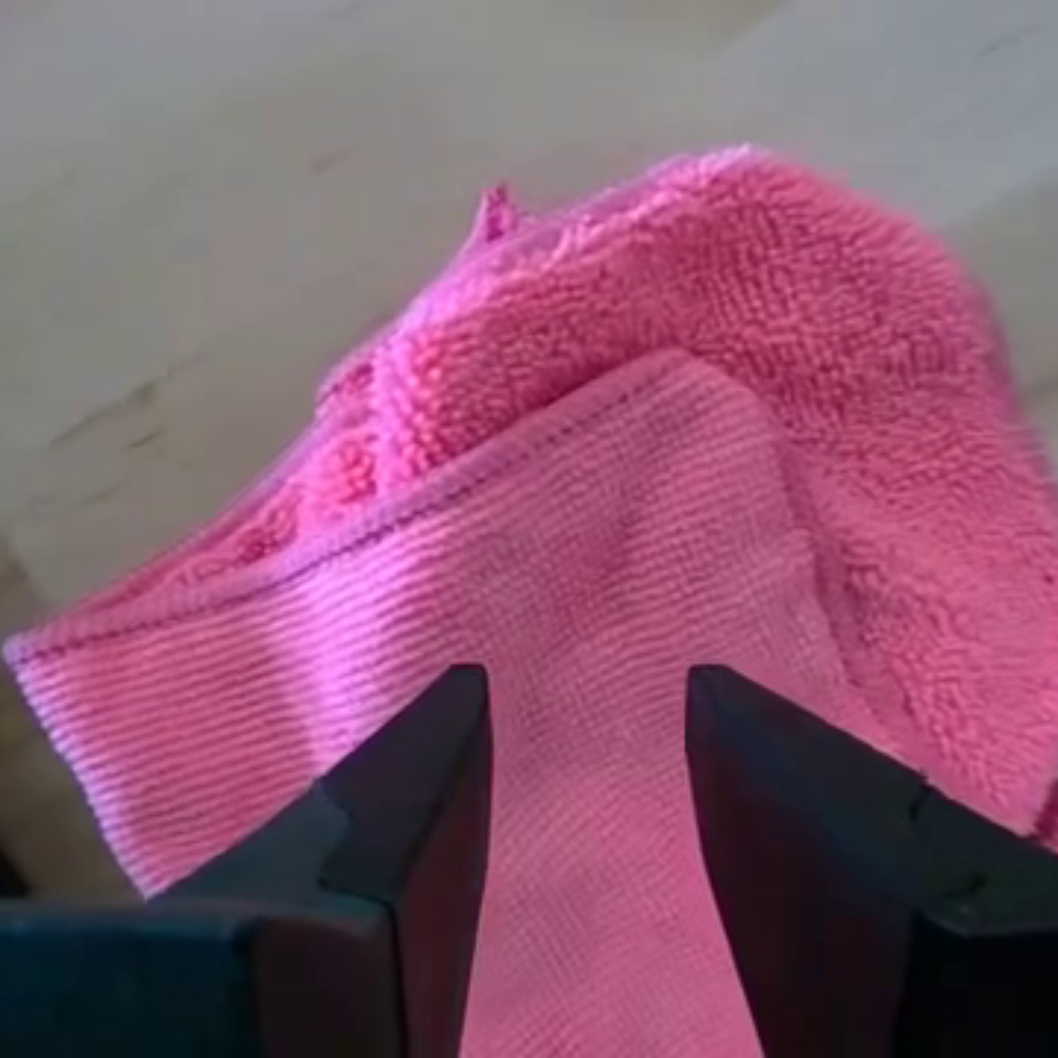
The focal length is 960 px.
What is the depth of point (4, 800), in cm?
18.0
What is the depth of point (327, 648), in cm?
14.2
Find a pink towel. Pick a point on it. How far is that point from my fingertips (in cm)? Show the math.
Where the fingertips would meet: at (593, 704), depth ≈ 11.0 cm
Pink towel: at (668, 456), depth ≈ 14.1 cm
Ahead = object depth - fingertip depth = 14.1 - 11.0 = 3.1 cm
Right of the fingertips ≈ 1.4 cm
Down from the fingertips ≈ -3.1 cm
Total distance = sqrt(ahead^2 + right^2 + down^2) = sqrt(3.1^2 + 1.4^2 + (-3.1)^2) = 4.6 cm
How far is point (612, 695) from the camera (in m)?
0.148
